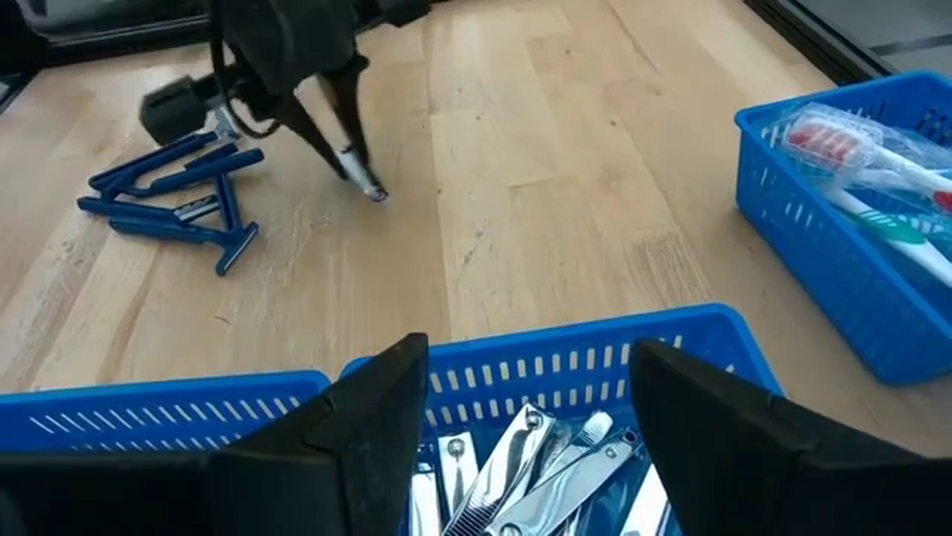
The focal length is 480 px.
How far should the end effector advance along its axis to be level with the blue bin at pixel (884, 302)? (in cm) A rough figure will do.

Looks like 8 cm.

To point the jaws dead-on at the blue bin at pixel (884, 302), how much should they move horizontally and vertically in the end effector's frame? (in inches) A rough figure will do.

You'd move 6 in right and 1 in down.

